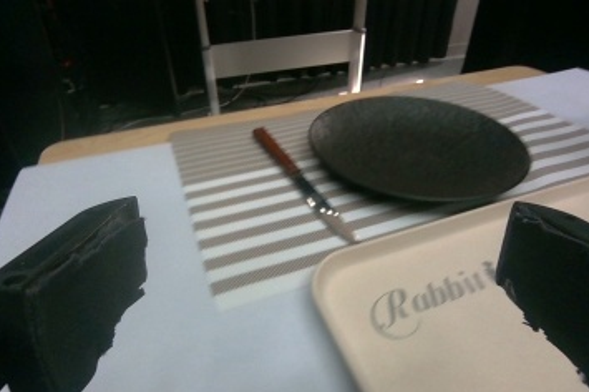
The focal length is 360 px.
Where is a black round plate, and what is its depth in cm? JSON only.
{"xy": [417, 148], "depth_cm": 36.9}
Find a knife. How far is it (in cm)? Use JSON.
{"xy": [324, 211], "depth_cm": 30.0}
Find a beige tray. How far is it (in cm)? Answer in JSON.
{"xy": [435, 339], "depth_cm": 20.7}
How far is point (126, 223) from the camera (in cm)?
8.2
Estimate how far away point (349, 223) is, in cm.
29.1
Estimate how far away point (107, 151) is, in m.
0.426
